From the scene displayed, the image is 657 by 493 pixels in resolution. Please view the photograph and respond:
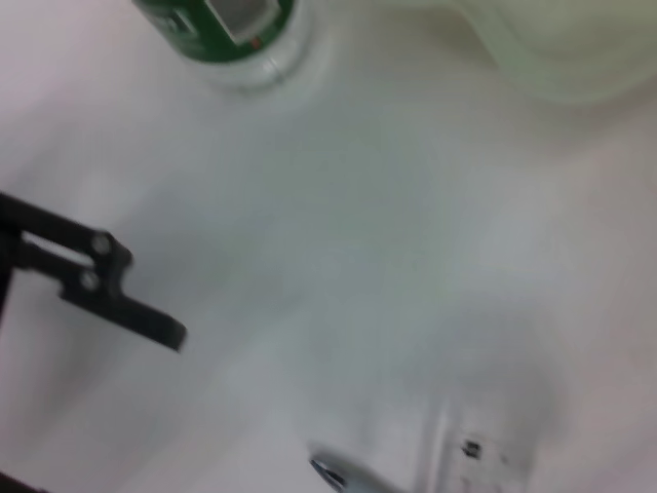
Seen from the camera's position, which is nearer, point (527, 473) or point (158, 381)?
point (527, 473)

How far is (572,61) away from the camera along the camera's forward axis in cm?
24.0

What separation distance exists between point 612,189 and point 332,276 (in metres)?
0.109

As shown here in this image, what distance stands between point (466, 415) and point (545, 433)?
27mm

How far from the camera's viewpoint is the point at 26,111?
0.280 metres

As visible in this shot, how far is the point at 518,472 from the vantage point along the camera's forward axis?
205 millimetres

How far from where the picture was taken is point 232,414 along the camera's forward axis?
0.241 metres

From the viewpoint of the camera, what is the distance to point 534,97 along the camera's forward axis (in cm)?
24.1

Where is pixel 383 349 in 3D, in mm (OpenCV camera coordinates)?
(18, 38, 235)

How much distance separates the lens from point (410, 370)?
0.232 m

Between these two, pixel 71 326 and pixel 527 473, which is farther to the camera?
pixel 71 326

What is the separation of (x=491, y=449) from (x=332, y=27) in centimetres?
17.6

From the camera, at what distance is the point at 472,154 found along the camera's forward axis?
0.792 ft

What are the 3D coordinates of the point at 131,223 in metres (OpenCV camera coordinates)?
(-0.085, -0.010, 0.262)

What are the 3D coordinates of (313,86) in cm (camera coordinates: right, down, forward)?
(-0.9, -6.7, 25.8)

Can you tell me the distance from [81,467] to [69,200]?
110mm

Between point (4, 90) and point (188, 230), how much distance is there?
0.113m

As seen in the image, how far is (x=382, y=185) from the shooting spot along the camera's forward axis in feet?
0.806

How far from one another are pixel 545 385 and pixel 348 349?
0.072 meters

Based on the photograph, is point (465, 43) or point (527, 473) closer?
point (527, 473)

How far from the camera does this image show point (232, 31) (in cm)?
21.5
